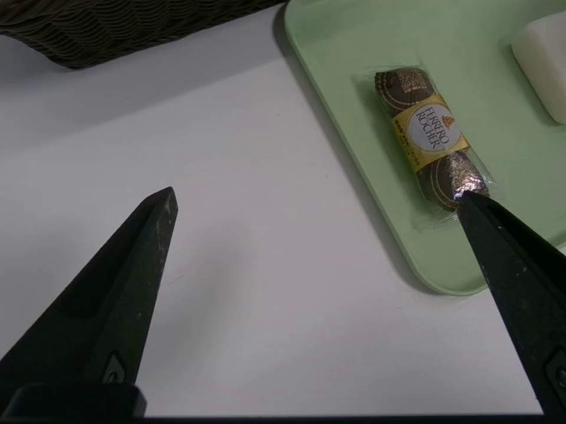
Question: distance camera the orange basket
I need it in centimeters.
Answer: Not in view

Question: Between the point at 178,235 and the point at 409,193, how far is it (centimeters)?
Answer: 16.8 cm

Question: Quick check: how far is the food at 428,135 from the point at 522,50 (centimeters)?
Answer: 13.3 cm

